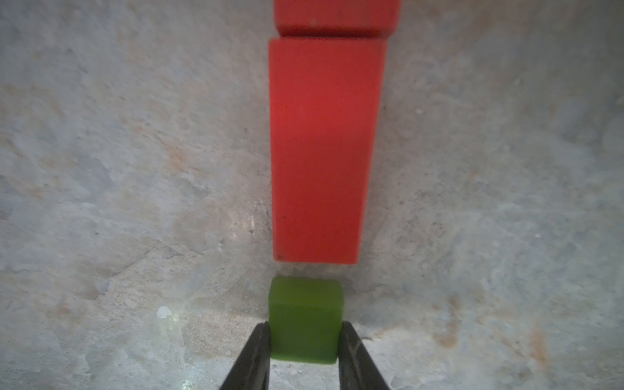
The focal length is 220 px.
**Need the left-right offset of the long red block at column 324, row 148 wrt the fingertips. (Unit: inches) Format: JSON Count right as positive.**
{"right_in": 0.2}

**If the end effector should aim straight at the small green block at column 306, row 317, what in-plane move is needed (inches)? Format: JSON Count right and down as positive.**
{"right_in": 0.0, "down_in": -0.5}

**My hand camera: how far up or down to the long red block at column 324, row 148 from my aim (inches)? Format: JSON Positive means down.**
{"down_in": -2.9}

